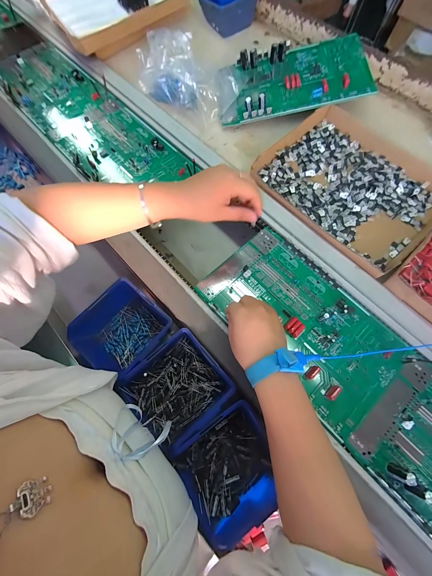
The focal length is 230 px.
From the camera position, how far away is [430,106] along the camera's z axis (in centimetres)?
51.9

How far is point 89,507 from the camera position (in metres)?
0.18

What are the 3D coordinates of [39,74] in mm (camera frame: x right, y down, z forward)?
(-459, -548, 619)

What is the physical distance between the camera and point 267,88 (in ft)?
1.78

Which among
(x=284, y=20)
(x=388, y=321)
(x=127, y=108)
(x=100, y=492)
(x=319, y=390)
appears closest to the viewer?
(x=100, y=492)

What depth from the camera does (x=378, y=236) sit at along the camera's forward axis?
0.43m

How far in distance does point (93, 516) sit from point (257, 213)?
1.159 ft

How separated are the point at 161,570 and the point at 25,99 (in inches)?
34.85

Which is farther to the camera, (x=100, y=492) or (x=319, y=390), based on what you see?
(x=319, y=390)

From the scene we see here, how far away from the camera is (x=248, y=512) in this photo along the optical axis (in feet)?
0.91

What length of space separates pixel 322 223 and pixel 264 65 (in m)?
0.44

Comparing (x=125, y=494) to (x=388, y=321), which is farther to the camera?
(x=388, y=321)

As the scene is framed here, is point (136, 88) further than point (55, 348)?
Yes

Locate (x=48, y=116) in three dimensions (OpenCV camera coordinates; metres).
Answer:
(-0.395, -0.398, 0.558)

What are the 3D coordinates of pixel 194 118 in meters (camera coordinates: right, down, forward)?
(-0.051, -0.381, 0.542)

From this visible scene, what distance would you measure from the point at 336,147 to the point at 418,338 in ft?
1.28

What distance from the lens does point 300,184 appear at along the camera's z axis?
1.531 ft

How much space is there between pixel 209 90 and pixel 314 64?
0.813 feet

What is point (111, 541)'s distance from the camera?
0.556 feet

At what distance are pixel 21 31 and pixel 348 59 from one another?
0.96m

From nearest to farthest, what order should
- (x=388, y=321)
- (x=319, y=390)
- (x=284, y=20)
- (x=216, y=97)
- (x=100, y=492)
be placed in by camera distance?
(x=100, y=492), (x=319, y=390), (x=388, y=321), (x=216, y=97), (x=284, y=20)

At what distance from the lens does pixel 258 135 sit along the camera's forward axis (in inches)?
20.63

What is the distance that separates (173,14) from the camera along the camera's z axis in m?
0.65
